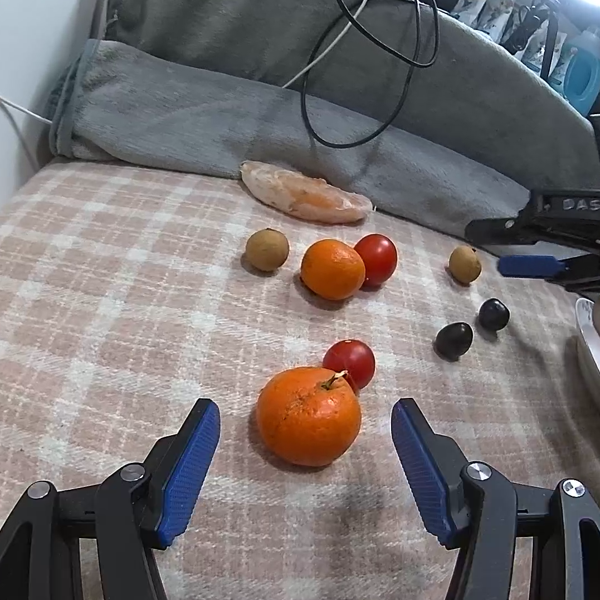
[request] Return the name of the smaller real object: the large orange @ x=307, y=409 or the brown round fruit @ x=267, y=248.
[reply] The brown round fruit.
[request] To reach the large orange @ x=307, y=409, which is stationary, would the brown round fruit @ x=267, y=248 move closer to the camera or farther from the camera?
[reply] Closer.
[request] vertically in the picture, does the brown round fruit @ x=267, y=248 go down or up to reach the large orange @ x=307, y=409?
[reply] Down.
